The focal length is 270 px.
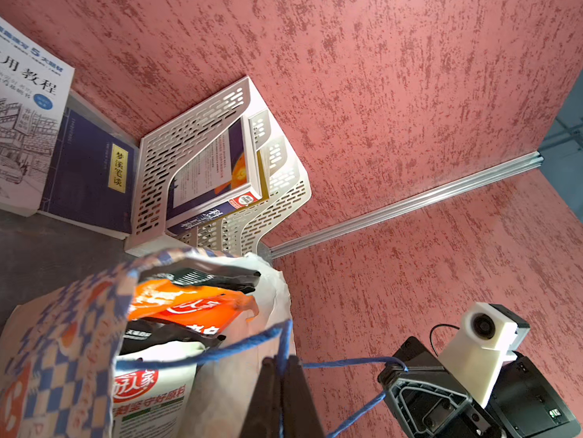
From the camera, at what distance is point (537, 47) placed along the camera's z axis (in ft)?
1.832

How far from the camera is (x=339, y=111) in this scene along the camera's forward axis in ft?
2.000

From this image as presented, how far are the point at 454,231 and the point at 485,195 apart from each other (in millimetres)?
153

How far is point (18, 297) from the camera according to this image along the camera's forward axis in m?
0.300

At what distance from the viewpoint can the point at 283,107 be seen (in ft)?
1.903

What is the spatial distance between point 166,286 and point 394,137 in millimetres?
652

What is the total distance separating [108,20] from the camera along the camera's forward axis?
0.402 m

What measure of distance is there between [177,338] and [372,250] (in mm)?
807

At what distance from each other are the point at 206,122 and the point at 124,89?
0.165m

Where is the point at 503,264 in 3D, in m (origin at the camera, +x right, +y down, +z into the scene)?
(0.616, 0.124, 0.808)

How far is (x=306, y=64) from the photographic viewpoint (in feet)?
1.674

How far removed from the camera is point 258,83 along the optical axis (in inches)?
20.69

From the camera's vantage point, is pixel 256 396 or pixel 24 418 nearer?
pixel 256 396

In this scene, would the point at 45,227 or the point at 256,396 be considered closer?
the point at 256,396

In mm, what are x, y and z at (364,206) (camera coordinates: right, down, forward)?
(259, -42, 966)

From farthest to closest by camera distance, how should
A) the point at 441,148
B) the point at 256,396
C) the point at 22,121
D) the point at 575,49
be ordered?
the point at 441,148 > the point at 575,49 > the point at 22,121 > the point at 256,396

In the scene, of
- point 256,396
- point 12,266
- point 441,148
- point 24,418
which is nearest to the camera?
point 256,396

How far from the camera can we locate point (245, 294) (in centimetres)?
33.4

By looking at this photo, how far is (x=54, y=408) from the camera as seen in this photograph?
17.0cm

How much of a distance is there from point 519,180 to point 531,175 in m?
0.034

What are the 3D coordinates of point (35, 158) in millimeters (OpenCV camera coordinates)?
(-345, -76, 346)

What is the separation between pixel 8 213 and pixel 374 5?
1.958 ft

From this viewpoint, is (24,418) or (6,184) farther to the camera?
(6,184)
